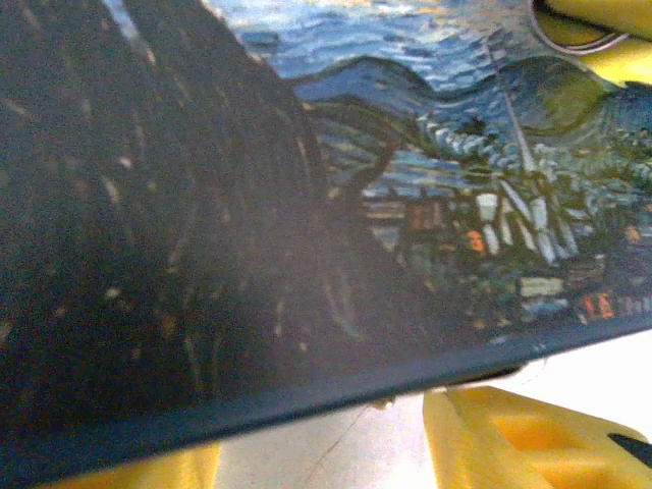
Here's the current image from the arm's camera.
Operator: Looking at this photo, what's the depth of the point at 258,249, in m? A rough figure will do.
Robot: 0.04 m
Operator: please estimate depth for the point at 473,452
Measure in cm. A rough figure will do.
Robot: 7 cm
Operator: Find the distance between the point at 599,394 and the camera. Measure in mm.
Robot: 160 mm
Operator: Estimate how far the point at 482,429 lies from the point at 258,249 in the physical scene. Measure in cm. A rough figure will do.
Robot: 5 cm
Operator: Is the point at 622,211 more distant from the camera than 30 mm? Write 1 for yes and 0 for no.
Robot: 1
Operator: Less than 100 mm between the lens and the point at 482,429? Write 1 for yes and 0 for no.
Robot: 1
